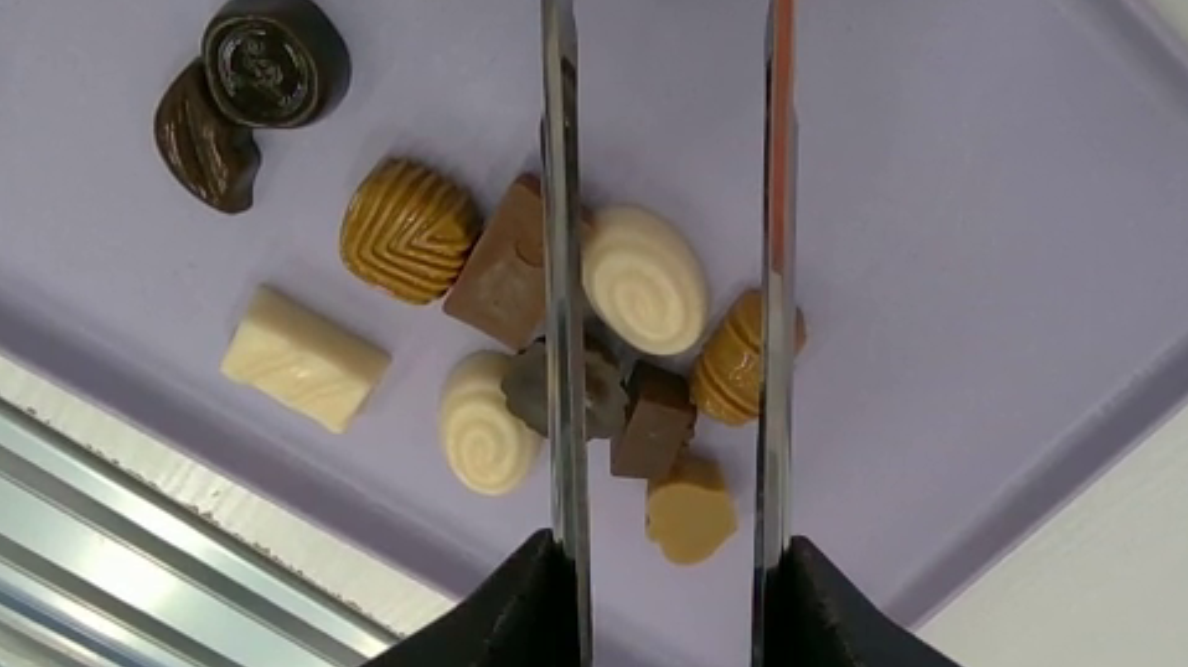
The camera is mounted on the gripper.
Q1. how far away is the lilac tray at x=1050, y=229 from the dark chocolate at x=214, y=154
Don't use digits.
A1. nineteen centimetres

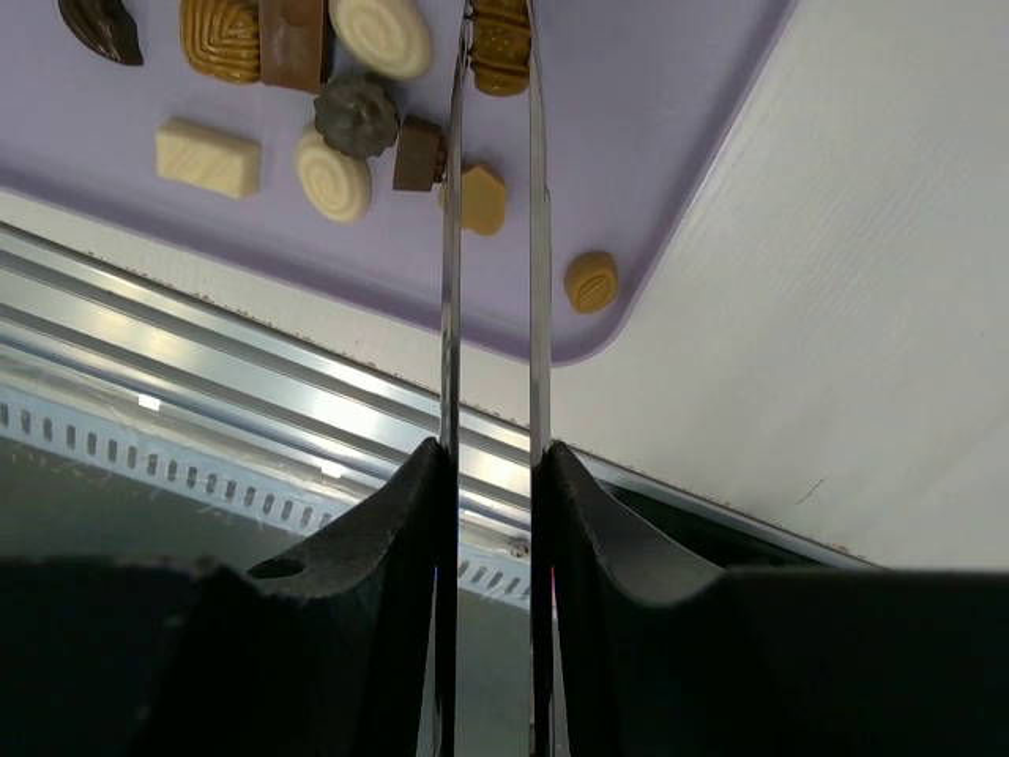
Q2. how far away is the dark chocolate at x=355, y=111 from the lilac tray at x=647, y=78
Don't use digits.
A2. ten centimetres

